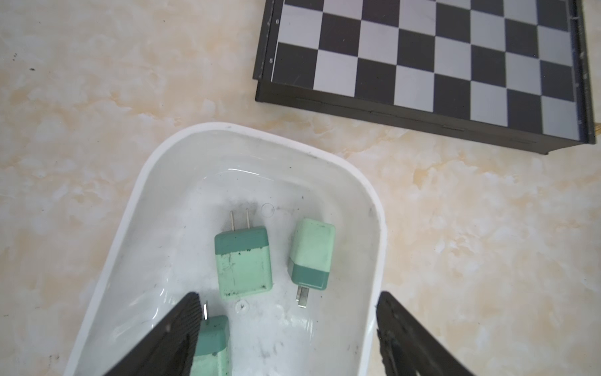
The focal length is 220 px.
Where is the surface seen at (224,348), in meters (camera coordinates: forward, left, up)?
(0.163, 0.055, -0.108)

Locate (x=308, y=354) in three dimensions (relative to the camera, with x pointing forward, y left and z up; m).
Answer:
(0.193, -0.006, -0.130)

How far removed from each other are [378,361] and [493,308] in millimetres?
120

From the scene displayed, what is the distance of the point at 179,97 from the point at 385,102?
0.188 metres

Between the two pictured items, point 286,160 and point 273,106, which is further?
point 273,106

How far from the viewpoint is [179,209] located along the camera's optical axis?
186mm

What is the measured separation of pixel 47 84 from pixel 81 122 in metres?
0.047

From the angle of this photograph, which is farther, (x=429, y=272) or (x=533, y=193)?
(x=533, y=193)

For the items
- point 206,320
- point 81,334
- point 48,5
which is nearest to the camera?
point 81,334

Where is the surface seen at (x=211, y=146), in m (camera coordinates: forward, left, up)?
(0.165, 0.067, 0.029)

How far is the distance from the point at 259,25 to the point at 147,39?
4.38 inches

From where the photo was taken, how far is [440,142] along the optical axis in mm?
236

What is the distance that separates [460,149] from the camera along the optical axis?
238mm

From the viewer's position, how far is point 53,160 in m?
0.184

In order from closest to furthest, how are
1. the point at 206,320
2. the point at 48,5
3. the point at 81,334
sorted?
the point at 81,334
the point at 206,320
the point at 48,5

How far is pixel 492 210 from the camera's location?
23.4 cm

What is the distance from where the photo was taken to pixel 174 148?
0.467 ft

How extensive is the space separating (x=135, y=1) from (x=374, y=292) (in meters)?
0.325

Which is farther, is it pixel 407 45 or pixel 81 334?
pixel 407 45

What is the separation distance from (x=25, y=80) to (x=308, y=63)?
0.257 meters

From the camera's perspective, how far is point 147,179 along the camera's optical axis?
13.3 cm

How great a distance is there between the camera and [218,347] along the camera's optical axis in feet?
0.527

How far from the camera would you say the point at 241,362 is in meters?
0.185
